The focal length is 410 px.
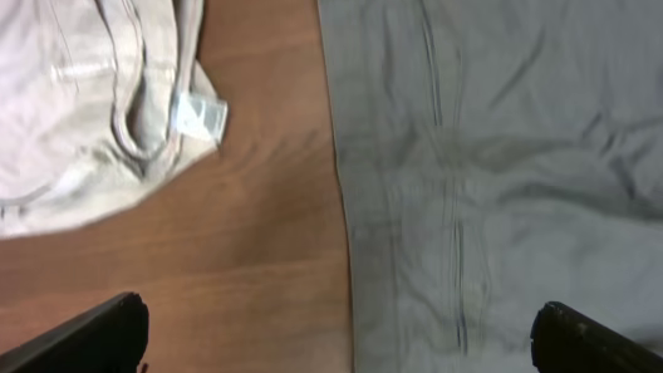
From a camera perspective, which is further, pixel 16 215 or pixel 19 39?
pixel 16 215

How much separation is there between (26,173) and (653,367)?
457 mm

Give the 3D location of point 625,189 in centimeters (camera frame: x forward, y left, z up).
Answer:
(37.2, -27.7, -0.2)

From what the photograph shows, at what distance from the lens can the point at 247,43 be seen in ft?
1.337

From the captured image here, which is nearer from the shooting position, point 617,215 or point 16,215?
point 617,215

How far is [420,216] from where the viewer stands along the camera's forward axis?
0.395 meters

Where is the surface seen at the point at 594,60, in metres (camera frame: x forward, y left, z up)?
(0.371, -0.249, 0.119)

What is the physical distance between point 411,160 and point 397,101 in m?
0.059

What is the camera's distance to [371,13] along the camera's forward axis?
15.47 inches

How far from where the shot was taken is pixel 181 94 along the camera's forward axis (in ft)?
1.269

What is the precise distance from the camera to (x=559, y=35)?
374 millimetres

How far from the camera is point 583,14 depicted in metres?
0.371

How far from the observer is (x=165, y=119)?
0.387 m

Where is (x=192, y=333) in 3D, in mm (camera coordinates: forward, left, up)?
(424, 141, -150)

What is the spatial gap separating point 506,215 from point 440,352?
5.80 inches

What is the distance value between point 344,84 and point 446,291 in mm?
225

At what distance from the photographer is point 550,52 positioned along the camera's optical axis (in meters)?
0.375

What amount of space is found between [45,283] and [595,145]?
57.2cm

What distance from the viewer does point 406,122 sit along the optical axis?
393 mm

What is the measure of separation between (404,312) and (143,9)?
37.3cm

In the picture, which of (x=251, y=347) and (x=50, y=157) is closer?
(x=50, y=157)
